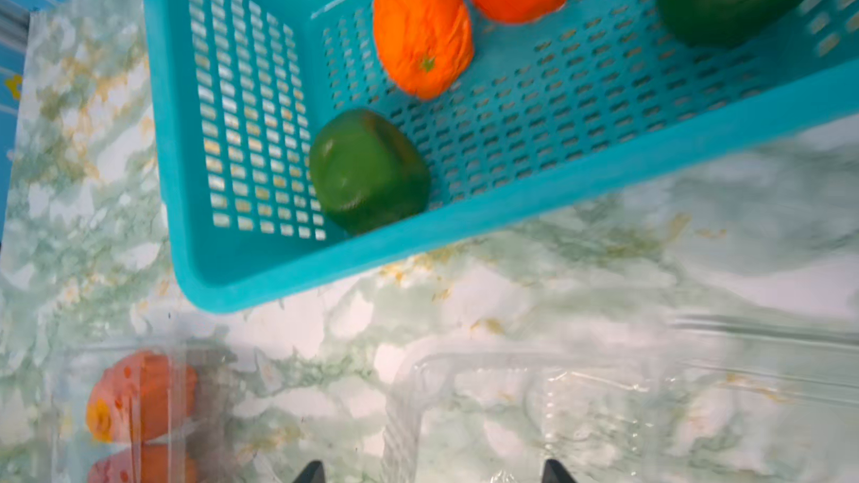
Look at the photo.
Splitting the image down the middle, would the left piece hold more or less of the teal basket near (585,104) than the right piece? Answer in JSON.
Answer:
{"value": "less"}
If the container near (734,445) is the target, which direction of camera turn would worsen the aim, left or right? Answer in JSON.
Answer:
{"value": "left"}
